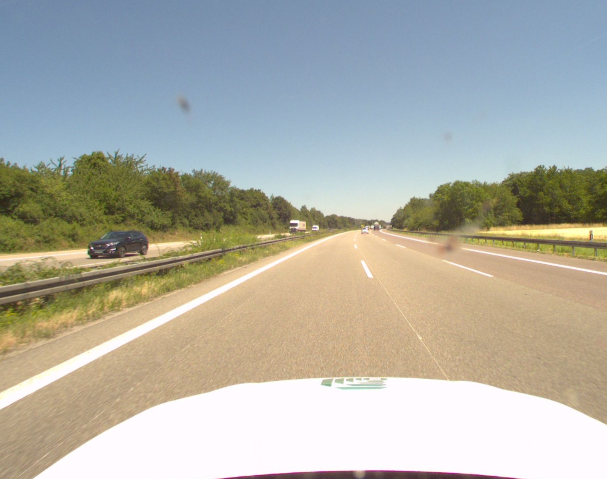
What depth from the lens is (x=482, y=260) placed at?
59.2 feet

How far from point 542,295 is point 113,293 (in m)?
9.46

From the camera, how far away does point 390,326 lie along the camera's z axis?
6.21m

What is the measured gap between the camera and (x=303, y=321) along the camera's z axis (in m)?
6.82

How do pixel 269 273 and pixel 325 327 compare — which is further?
pixel 269 273

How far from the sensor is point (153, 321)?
727cm

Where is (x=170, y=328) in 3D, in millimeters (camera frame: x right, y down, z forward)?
(-2016, 1365, 6690)

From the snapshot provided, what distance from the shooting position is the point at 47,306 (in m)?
8.02

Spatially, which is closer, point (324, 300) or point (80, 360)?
point (80, 360)

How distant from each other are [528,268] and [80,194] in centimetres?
5000

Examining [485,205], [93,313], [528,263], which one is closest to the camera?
[93,313]

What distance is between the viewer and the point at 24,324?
6625 millimetres

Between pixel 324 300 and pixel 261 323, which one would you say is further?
pixel 324 300

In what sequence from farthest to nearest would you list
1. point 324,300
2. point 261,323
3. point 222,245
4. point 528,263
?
point 222,245
point 528,263
point 324,300
point 261,323

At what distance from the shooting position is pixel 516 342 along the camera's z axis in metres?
5.21

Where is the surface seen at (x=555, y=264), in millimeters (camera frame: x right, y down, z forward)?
(10350, 997, 15653)

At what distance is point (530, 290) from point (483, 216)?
230 ft

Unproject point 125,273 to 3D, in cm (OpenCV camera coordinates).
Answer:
(-438, 81, 1086)

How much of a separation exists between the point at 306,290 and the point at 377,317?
353 centimetres

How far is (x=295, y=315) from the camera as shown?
24.2 feet

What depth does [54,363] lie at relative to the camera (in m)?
5.16

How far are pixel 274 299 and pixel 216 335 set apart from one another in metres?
3.09

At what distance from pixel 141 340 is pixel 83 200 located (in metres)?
48.7
